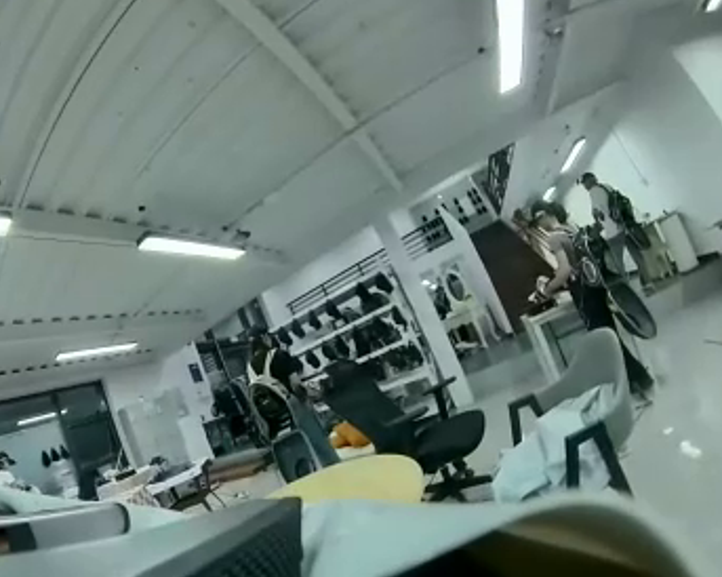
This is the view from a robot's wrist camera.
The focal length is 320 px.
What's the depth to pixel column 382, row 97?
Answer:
About 2.60 m from the camera.
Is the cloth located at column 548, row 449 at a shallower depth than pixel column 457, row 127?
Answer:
Yep.
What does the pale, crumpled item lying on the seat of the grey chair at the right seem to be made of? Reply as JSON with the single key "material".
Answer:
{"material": "fabric"}
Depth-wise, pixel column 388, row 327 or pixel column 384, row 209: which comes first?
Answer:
That's pixel column 388, row 327.
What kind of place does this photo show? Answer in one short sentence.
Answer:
It shows a large indoor workspace with a sloping white ceiling and strip lights.
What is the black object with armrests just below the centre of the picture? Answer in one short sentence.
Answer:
It is a black office chair.
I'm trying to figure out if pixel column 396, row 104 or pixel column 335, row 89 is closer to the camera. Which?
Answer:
It looks like pixel column 335, row 89 is nearer.
